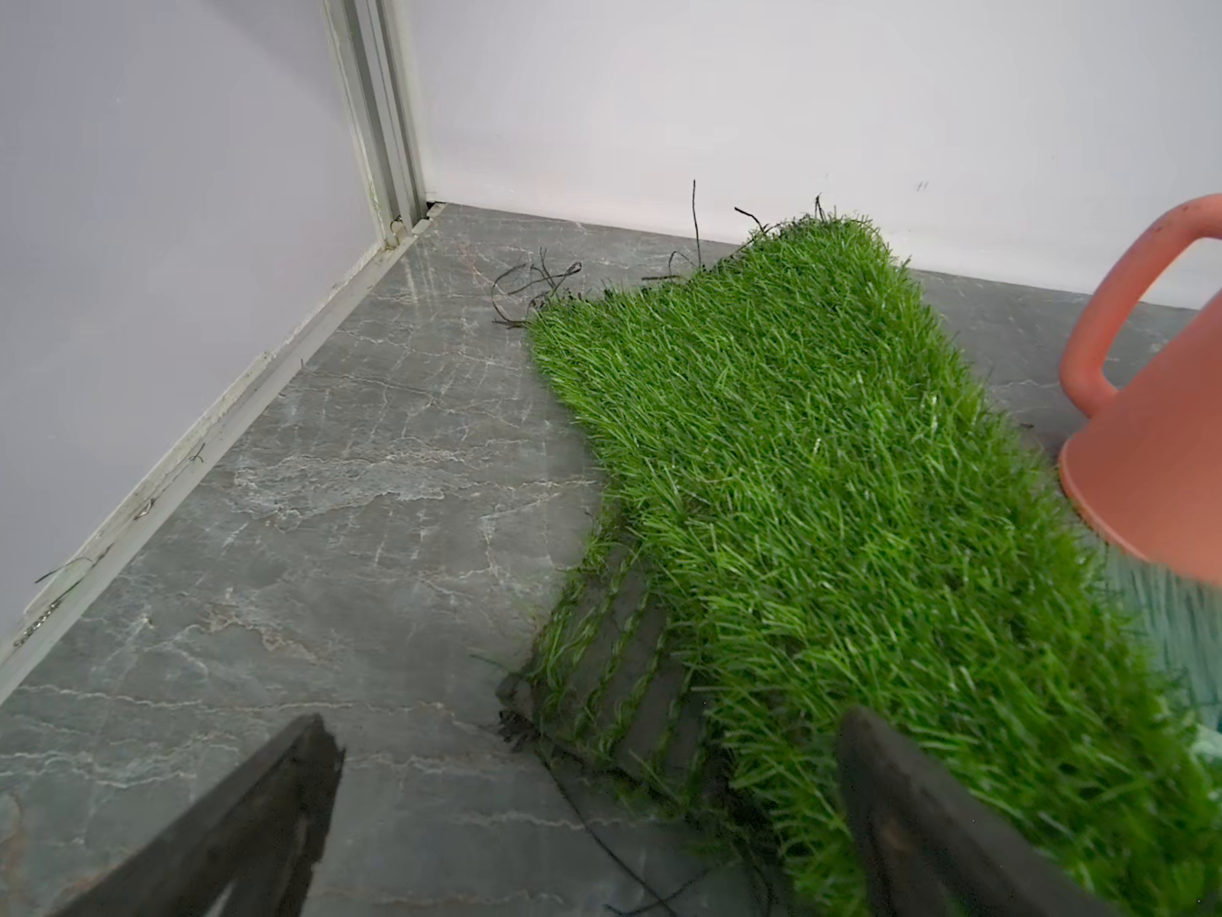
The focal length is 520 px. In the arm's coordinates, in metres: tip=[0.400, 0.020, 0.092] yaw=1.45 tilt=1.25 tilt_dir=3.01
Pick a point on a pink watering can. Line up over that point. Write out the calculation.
Pink watering can: at (1181, 463)
Where the gripper would land: (566, 834)
Gap right in the image ≈ 0.225 m
Gap up in the image ≈ 0.099 m
Image right, in the arm's axes = (cos(yaw), sin(yaw)) = (cos(1.45), sin(1.45)) = (0.121, 0.993)
Image up, in the arm's axes = (-sin(yaw), cos(yaw)) = (-0.993, 0.121)
Move = gap right · image right + gap up · image up = 0.225 · (0.121, 0.993) + 0.099 · (-0.993, 0.121) = (-0.071, 0.235) m
Target = tip + move = (0.400, 0.020) + (-0.071, 0.235) = (0.329, 0.255) m
Length of the move = √((-0.071)² + 0.235²) = 0.245 m
Lined up already (within 0.02 m)? 0.245 ≥ 0.02, so no
